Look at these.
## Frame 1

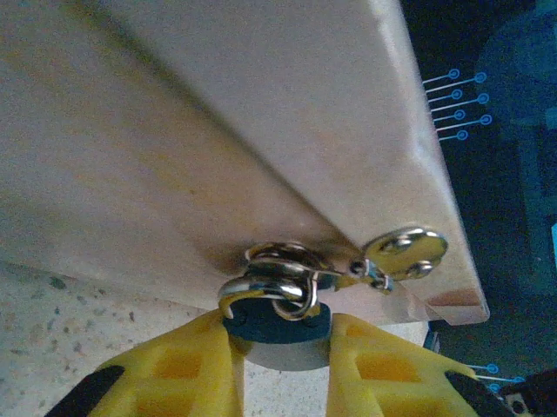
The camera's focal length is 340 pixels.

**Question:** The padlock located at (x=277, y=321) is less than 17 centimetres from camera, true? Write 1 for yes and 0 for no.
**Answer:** 1

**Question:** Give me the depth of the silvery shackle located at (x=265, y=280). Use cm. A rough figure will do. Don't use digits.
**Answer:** seven centimetres

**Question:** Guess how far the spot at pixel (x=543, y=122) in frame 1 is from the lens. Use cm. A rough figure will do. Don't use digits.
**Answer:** fifty-four centimetres

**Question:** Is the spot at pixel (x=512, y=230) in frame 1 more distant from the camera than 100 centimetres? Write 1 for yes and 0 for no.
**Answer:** 0

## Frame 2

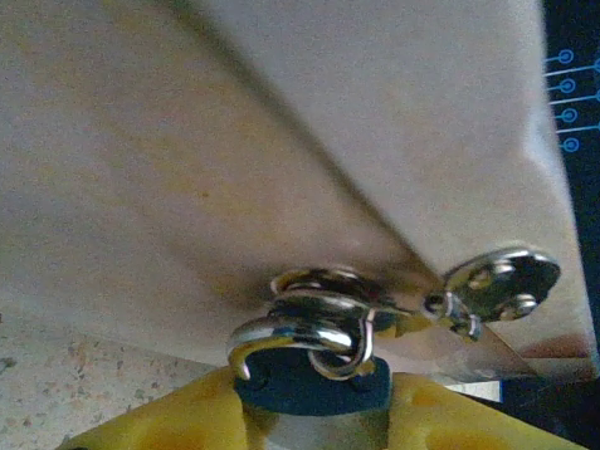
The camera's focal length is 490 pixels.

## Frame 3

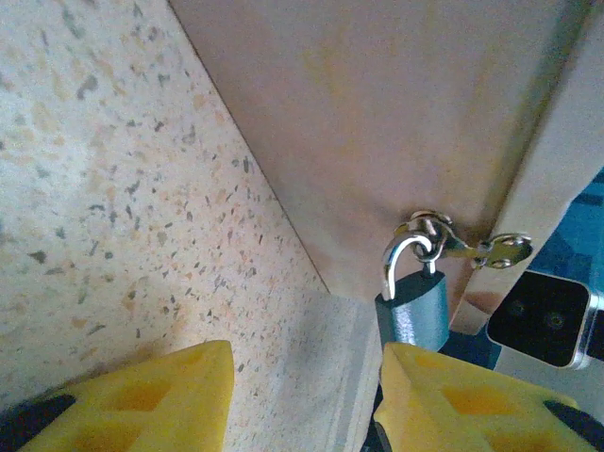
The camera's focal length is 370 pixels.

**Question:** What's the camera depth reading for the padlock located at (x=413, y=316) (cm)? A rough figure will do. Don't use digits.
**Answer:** eleven centimetres

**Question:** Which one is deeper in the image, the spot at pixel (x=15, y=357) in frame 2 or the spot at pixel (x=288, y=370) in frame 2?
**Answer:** the spot at pixel (x=15, y=357) in frame 2

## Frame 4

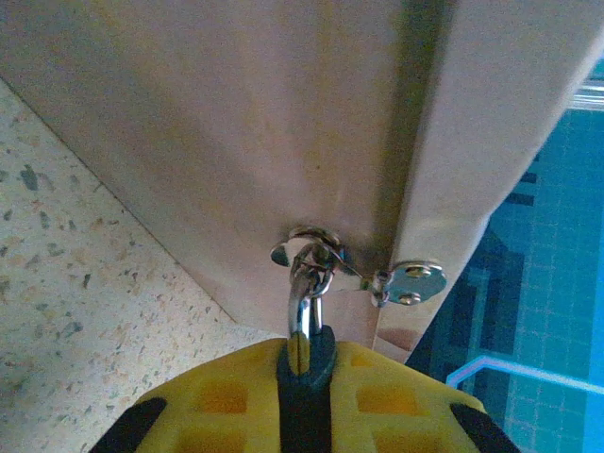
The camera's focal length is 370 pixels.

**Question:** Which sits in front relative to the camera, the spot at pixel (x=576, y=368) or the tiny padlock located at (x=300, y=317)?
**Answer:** the tiny padlock located at (x=300, y=317)

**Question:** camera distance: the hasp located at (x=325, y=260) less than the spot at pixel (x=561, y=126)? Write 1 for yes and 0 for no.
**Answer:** 1

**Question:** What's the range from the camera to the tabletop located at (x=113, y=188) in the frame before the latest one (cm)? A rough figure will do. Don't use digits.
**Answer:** seven centimetres

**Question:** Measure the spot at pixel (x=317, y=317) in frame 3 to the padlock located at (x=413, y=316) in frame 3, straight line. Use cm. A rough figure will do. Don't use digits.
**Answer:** eleven centimetres

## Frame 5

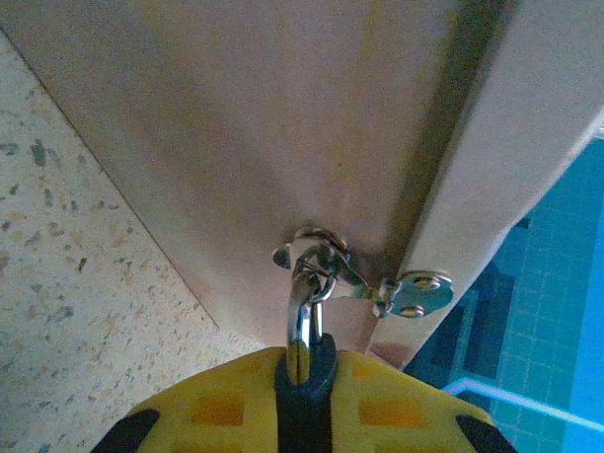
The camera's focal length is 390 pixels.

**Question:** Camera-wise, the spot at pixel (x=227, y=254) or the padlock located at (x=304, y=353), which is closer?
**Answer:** the padlock located at (x=304, y=353)

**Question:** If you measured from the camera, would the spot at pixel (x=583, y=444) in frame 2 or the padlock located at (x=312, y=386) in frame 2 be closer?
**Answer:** the padlock located at (x=312, y=386) in frame 2

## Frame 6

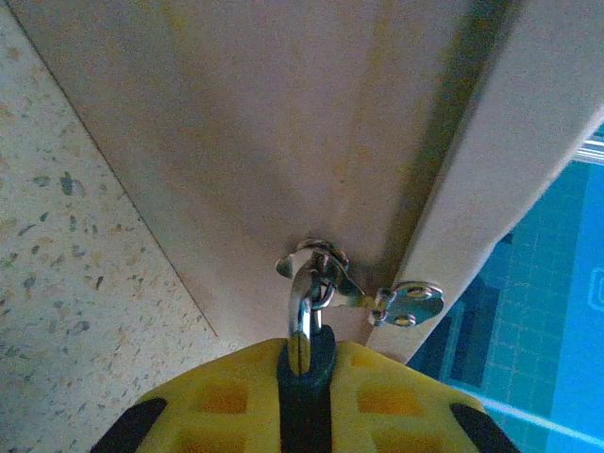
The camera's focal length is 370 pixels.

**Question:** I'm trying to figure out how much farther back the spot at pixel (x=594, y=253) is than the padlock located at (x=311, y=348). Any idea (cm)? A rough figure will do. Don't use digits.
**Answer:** fifty-eight centimetres

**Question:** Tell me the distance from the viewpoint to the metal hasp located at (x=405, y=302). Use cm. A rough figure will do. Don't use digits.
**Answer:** eight centimetres

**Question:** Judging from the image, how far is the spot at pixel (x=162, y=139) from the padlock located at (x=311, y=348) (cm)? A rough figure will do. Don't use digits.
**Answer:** five centimetres

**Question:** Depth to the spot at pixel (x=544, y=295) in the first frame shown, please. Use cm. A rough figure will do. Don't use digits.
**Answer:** fifty-six centimetres

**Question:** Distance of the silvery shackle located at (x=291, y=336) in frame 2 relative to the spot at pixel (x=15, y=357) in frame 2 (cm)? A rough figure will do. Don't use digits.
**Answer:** nine centimetres

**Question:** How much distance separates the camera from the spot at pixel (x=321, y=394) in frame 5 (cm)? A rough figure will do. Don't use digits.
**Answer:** seven centimetres

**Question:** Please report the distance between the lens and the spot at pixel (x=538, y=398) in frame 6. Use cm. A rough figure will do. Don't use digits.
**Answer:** sixty centimetres

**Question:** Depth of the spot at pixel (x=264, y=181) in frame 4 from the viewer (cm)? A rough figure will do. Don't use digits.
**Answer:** seven centimetres

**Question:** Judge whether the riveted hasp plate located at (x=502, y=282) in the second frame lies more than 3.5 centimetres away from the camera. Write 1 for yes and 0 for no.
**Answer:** 1

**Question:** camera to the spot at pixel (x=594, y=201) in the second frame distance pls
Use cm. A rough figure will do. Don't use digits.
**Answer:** fifty-eight centimetres

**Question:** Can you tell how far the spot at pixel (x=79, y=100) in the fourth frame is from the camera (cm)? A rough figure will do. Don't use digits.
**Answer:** six centimetres

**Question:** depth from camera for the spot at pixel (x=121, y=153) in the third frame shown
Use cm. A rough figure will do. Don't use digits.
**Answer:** seven centimetres

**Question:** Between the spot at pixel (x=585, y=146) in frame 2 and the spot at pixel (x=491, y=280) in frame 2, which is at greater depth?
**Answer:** the spot at pixel (x=585, y=146) in frame 2

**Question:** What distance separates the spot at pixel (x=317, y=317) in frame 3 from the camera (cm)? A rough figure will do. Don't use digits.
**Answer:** twenty-one centimetres

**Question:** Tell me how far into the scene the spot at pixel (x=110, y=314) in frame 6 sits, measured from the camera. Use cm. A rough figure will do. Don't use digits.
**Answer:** ten centimetres

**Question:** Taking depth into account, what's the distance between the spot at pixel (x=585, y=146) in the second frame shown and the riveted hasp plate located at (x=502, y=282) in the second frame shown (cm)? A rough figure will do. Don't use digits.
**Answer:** sixty-two centimetres

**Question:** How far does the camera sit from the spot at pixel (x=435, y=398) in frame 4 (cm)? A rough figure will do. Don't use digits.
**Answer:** six centimetres

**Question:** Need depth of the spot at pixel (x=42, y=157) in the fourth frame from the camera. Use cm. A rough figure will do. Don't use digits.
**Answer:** seven centimetres

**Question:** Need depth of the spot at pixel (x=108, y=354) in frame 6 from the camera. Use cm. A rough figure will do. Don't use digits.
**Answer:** eleven centimetres

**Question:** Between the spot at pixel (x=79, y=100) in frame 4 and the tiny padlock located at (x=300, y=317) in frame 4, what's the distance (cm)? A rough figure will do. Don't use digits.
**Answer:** six centimetres

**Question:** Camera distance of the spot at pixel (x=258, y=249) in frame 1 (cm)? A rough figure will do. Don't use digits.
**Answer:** seven centimetres

